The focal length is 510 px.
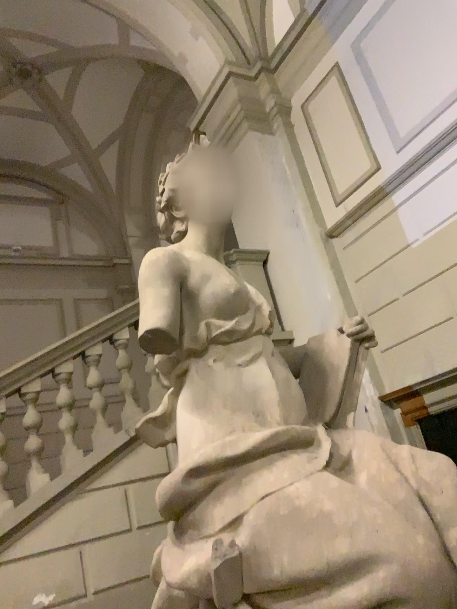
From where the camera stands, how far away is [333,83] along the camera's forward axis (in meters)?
4.84

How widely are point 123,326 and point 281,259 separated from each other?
1.66m

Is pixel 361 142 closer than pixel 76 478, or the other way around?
pixel 76 478

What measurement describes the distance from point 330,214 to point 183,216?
2.60m

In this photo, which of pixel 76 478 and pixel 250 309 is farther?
pixel 76 478

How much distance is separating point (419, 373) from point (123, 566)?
8.42 feet

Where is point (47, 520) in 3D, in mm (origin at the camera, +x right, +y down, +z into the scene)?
(-1103, 1368, 3121)

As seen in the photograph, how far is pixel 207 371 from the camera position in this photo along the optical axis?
87.4 inches

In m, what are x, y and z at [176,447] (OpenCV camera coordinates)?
(-0.21, 0.60, 2.06)

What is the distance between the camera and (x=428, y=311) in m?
3.94

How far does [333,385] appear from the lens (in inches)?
96.3

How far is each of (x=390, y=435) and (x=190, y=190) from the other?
110 inches

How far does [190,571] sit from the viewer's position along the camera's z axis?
176cm

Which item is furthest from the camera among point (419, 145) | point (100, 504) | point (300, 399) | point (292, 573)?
point (419, 145)

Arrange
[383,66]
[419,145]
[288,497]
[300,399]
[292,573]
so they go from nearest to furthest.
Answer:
[292,573] → [288,497] → [300,399] → [419,145] → [383,66]

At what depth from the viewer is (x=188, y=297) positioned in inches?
90.2

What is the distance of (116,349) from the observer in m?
3.98

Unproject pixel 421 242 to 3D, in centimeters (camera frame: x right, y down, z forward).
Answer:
(153, -44, 401)

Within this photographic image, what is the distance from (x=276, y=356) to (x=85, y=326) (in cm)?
199

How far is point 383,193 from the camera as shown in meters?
4.34

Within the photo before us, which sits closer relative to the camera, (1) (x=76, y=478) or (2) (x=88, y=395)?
(1) (x=76, y=478)

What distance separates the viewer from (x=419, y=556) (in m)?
1.57

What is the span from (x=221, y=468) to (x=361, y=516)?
53 centimetres
